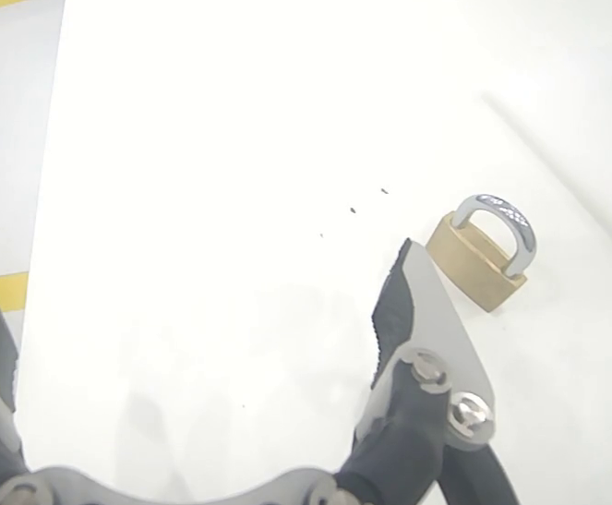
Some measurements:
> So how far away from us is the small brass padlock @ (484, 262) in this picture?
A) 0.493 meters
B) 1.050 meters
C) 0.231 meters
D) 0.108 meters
C) 0.231 meters
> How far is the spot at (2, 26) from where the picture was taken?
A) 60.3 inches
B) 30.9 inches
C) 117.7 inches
A) 60.3 inches
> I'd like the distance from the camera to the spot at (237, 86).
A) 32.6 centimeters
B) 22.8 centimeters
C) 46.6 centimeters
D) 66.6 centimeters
A) 32.6 centimeters
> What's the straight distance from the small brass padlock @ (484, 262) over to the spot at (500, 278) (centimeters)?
1.0 centimeters
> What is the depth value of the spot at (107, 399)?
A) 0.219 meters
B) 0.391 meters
A) 0.219 meters
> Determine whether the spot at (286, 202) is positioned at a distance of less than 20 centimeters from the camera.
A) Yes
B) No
B) No
